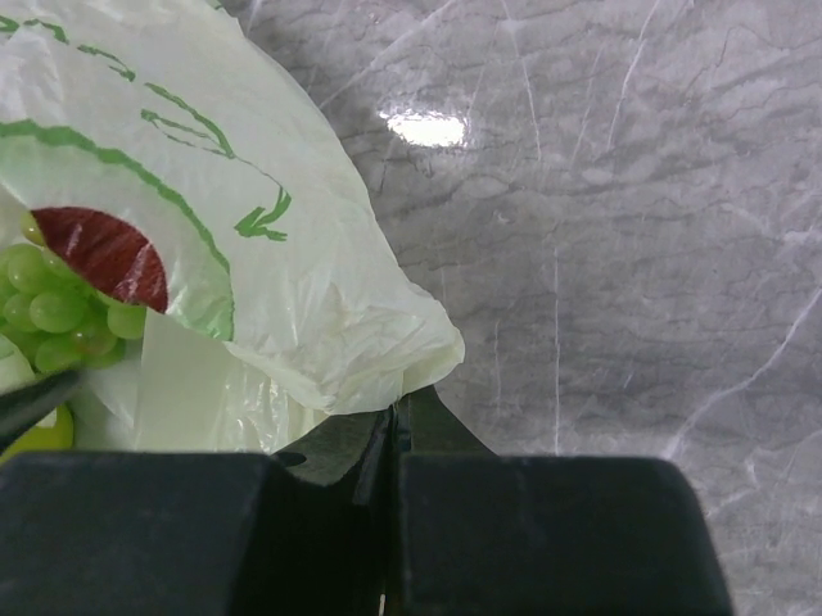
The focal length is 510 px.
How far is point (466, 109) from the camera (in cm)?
18.3
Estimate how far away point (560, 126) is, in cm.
17.5
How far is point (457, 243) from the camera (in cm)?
19.3
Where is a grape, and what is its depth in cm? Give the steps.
Location: (58, 308)
Edges: (58, 291), (58, 333)
Apparent size = 333 - 291 = 42 px
Physical size ≈ 1.8 cm
Distance = focal length · physical size / apparent size = 510 · 1.8 / 42 = 21.9 cm
